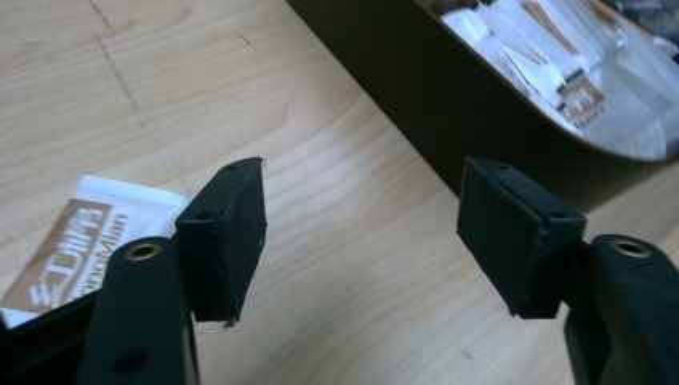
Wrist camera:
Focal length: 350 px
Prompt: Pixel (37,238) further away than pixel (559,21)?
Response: no

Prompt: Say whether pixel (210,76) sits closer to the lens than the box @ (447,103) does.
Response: no

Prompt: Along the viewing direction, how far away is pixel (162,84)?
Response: 18.2 centimetres

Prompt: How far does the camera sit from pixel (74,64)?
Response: 18.0 centimetres

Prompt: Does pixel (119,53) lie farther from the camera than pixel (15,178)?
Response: yes

